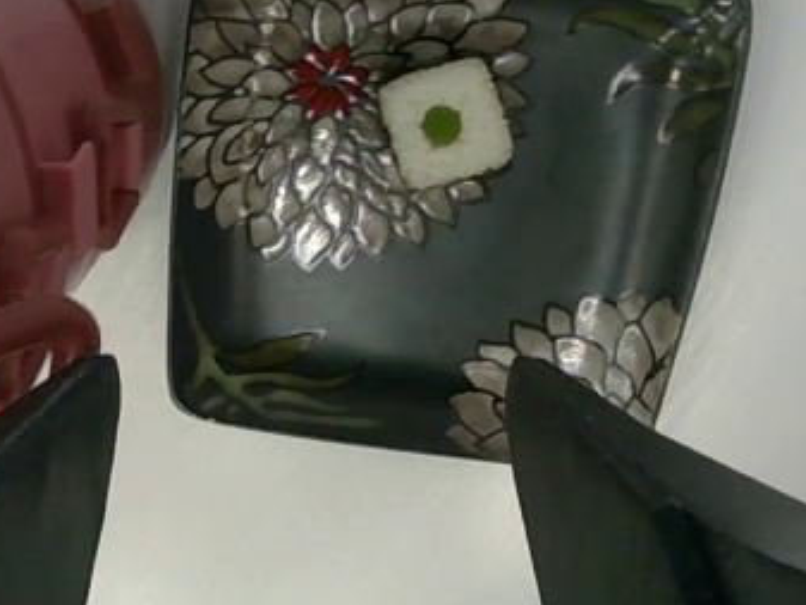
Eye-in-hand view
Say how far the tool tip is from the small white square.

19.2 centimeters from the fingertips.

Say how far the tool tip is from the black square flower-patterned plate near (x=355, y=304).

22.0 centimeters from the fingertips.

